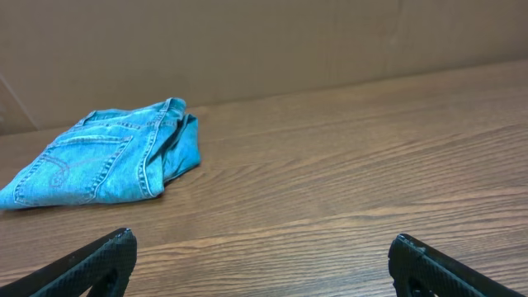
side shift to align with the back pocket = 27.3 cm left
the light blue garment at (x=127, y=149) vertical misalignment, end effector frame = 10.3 cm down
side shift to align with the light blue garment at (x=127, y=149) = 20.4 cm left
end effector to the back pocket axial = 23.3 cm
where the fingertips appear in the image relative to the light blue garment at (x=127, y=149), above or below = below
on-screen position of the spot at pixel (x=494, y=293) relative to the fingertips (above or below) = below
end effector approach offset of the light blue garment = 28.4 cm
